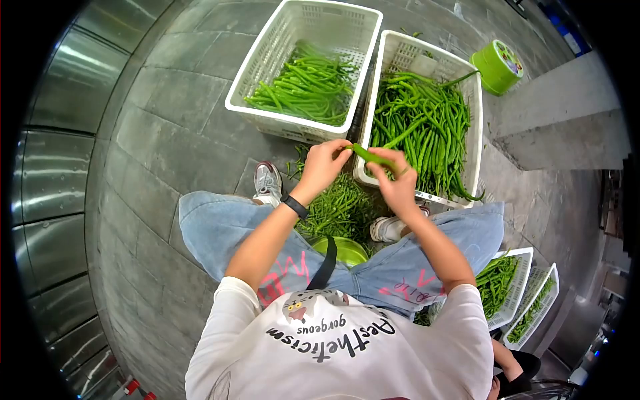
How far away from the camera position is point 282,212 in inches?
13.38

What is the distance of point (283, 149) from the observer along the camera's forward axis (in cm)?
79.4

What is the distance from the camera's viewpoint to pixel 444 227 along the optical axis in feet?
1.36

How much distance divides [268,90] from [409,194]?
0.49m

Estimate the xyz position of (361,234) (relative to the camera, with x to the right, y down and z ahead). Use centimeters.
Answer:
(14.2, 11.4, 78.2)

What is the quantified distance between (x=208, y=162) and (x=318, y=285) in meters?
0.74

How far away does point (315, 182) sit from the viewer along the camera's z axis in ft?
1.15

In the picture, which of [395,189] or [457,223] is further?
[457,223]

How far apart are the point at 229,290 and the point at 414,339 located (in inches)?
11.73

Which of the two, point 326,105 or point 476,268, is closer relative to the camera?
point 476,268

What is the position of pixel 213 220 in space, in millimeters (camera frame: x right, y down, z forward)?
(-204, 27, 333)

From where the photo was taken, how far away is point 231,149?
797mm

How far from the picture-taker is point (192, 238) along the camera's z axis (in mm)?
324

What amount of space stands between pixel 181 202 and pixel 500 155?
128.2 cm

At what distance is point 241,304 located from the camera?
10.83 inches

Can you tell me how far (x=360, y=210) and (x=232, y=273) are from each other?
0.55 meters

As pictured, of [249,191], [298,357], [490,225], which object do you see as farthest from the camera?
[249,191]

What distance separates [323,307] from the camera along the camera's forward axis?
0.29m

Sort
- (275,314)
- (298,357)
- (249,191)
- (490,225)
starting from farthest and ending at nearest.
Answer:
(249,191) > (490,225) > (275,314) > (298,357)

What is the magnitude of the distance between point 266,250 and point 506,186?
1.15 metres

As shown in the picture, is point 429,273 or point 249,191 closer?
point 429,273

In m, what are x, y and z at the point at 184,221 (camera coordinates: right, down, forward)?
(-0.264, 0.029, 0.317)

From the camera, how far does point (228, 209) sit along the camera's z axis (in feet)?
1.20
